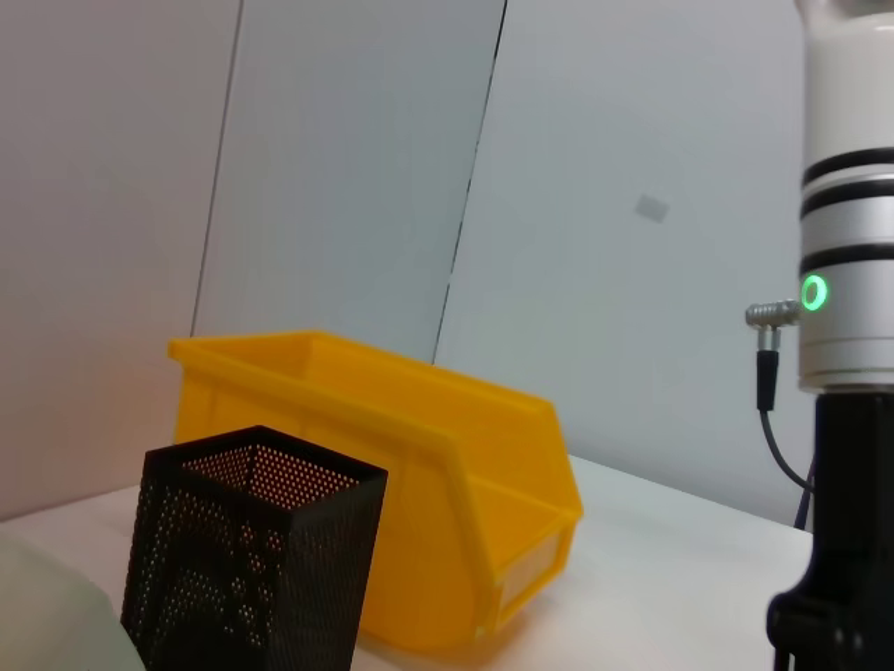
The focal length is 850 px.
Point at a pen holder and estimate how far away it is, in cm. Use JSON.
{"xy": [253, 561], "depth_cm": 31.0}
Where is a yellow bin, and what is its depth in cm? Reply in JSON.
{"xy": [407, 477], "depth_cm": 41.6}
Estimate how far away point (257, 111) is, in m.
0.59
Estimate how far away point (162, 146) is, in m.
0.53
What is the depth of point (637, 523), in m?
0.71
